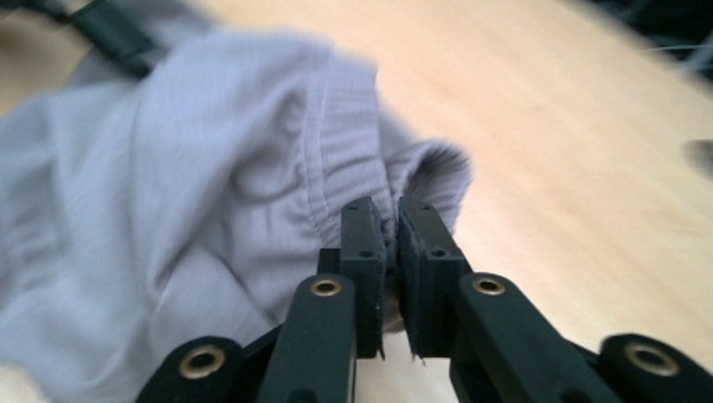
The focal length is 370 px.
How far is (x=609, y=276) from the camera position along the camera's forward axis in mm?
217

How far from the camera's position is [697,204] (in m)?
0.25

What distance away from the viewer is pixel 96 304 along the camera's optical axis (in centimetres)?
15.5

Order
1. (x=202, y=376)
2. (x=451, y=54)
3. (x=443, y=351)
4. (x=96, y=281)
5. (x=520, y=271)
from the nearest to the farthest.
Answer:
(x=202, y=376) → (x=443, y=351) → (x=96, y=281) → (x=520, y=271) → (x=451, y=54)

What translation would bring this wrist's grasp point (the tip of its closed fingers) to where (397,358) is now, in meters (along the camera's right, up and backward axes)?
(0.012, -0.072, -0.069)

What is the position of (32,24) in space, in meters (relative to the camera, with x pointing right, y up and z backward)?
(-0.231, 0.127, -0.261)

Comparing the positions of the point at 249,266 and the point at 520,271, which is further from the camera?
the point at 520,271

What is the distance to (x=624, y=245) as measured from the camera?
22.9 centimetres

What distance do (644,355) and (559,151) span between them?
238 millimetres

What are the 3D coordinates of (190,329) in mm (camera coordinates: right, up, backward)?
(-52, -41, -115)

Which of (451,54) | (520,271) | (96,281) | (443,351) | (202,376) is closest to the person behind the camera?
(202,376)

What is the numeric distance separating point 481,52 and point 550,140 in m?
0.10

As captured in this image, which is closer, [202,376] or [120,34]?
[202,376]

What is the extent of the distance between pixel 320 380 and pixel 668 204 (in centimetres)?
30.1

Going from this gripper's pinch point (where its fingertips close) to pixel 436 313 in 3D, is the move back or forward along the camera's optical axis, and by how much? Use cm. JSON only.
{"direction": "back", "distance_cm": 3.5}

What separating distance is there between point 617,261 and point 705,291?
5.3cm

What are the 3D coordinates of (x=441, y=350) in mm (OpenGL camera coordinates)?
(19, -32, -79)

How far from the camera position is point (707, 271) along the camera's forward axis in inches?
8.94

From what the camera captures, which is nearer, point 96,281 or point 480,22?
point 96,281

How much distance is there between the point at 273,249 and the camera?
0.13 m

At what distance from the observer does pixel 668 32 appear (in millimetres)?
1541

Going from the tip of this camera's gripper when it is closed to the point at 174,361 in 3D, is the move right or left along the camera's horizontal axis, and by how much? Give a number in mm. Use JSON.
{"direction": "left", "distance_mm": 37}

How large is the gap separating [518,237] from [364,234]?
6.69 inches

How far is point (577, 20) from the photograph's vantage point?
14.17 inches

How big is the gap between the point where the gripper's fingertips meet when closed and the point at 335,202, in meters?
0.02

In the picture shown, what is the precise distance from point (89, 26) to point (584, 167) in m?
0.32

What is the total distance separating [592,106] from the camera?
29.4cm
